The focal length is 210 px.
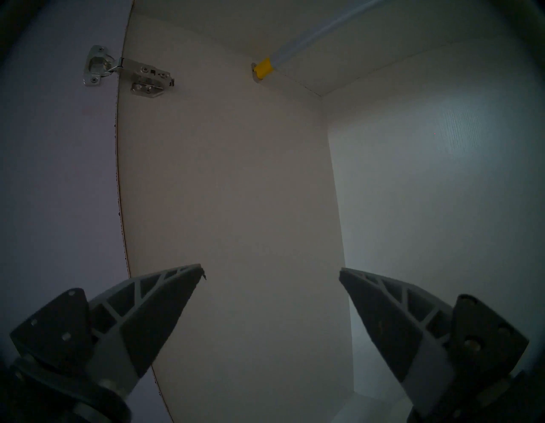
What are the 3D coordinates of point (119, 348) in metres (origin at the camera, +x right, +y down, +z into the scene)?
(-0.046, 0.042, 0.053)

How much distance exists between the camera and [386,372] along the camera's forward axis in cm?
50.7

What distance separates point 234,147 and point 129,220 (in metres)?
0.20

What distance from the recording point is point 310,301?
1.483 feet

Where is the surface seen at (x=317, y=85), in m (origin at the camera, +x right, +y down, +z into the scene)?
(0.124, -0.329, 0.520)

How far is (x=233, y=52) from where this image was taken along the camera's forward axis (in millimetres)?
360

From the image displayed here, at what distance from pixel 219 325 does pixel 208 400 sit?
0.12 m

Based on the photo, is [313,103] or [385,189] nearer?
[385,189]

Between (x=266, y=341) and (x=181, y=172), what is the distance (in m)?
0.32

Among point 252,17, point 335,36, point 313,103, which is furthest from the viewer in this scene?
point 313,103

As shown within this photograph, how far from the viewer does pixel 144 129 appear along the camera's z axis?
246mm

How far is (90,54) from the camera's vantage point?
18.0cm

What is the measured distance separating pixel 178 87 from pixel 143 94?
5.7cm

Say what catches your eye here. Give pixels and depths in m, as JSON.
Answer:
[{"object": "yellow rail holder", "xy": [263, 68], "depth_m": 0.367}]

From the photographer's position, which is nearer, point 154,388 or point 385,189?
point 154,388

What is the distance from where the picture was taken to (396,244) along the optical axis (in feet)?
1.59

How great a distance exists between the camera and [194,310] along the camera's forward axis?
0.885 feet

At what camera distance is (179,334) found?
24.9 cm
